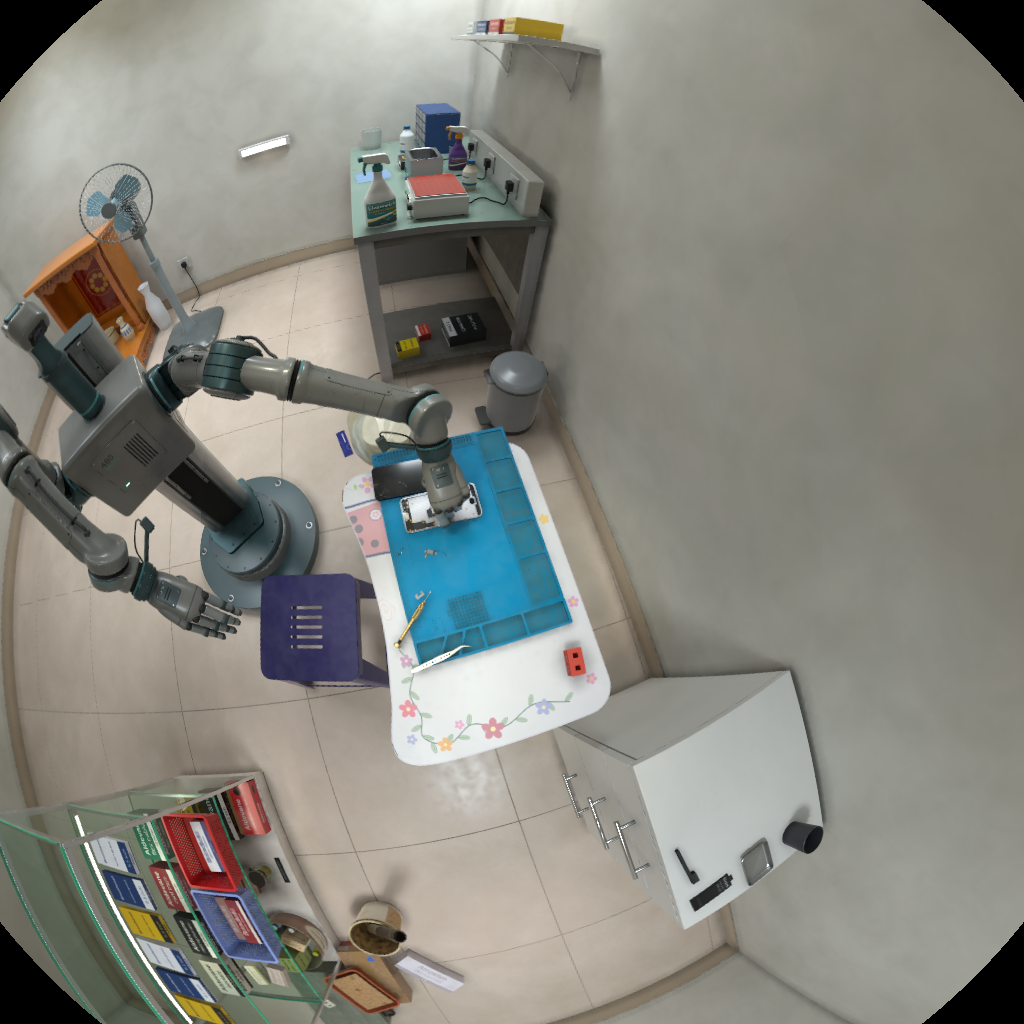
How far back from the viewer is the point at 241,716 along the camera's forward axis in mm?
1071

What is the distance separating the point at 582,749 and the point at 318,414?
5.353 ft

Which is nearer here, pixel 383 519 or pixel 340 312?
pixel 383 519

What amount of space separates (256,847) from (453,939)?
792 millimetres

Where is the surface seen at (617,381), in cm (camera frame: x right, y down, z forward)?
(32.1, -39.7, 113.1)

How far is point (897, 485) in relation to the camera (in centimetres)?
39.8

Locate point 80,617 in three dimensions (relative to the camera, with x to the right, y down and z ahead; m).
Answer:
(-2.071, 0.506, 1.024)

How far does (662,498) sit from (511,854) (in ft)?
4.292

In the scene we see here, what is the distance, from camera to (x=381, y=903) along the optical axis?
853 mm

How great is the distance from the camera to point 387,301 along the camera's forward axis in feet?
6.260

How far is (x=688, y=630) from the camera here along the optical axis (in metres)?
1.066

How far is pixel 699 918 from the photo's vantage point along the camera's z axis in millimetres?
434

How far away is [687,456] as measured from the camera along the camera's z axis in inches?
36.08

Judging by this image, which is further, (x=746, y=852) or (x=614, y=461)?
(x=614, y=461)

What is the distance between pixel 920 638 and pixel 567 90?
163.6 cm

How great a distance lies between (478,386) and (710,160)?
1.360 m

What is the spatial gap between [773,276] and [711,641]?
906mm

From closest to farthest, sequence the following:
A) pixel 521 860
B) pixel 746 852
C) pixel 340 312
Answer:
pixel 746 852 → pixel 521 860 → pixel 340 312

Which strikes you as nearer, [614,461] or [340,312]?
[614,461]

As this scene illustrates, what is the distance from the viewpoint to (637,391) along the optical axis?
104.8 cm

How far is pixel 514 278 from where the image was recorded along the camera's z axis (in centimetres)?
158.0

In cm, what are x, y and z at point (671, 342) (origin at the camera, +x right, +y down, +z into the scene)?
(38.7, -41.1, 84.6)

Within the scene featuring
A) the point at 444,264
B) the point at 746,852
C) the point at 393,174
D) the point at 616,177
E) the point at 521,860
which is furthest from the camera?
the point at 444,264
